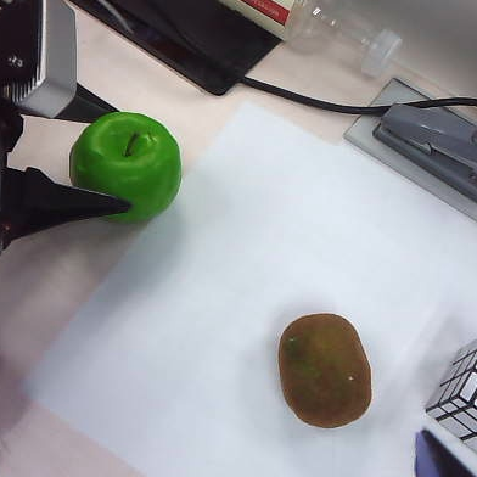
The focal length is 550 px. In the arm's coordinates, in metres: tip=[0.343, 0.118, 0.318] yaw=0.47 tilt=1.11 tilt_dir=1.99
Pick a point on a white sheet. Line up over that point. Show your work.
White sheet: at (257, 248)
Going straight down, the gripper lands: below the picture
Error right in the picture: about 0.033 m
Error up in the picture: about 0.192 m
Picture right, in the arm's axes = (cos(yaw), sin(yaw)) = (cos(0.47), sin(0.47)) = (0.892, 0.453)
Picture up, in the arm's axes = (-sin(yaw), cos(yaw)) = (-0.453, 0.892)
Move = error right * picture right + error up * picture up = 0.033 * (0.892, 0.453) + 0.192 * (-0.453, 0.892) = (-0.058, 0.186) m
Goal = tip + move = (0.343, 0.118) + (-0.058, 0.186) = (0.285, 0.304) m
Length of the move = sqrt((-0.058)^2 + 0.186^2) = 0.195 m
Already lined up (within 0.02 m)? 0.195 >= 0.02, so no
